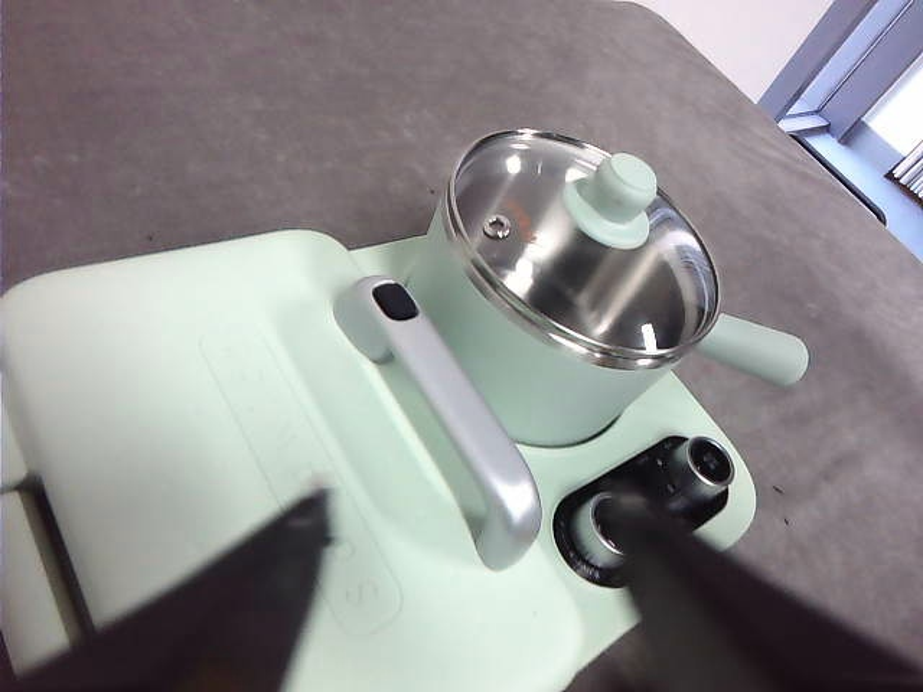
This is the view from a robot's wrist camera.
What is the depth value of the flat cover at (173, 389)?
About 27.3 centimeters
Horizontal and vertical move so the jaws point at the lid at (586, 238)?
Right: 5.5 centimeters, then up: 0.8 centimeters
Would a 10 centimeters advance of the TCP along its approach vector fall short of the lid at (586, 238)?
Yes
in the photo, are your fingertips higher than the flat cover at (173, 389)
No
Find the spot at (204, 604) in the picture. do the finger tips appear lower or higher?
Higher
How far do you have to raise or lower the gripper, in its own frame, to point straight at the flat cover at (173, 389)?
Down: 4.2 centimeters
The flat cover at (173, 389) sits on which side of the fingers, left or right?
Left
